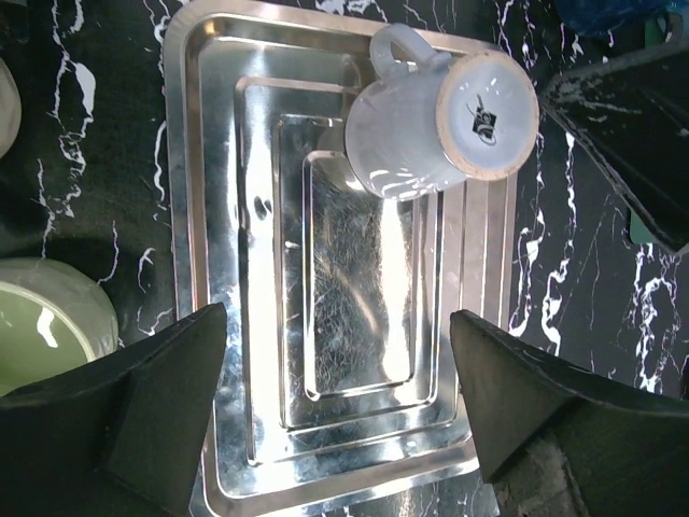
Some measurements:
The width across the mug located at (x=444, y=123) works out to 83 mm.
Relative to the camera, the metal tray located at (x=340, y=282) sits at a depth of 302 mm.
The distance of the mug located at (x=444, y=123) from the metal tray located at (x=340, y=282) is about 136 mm.
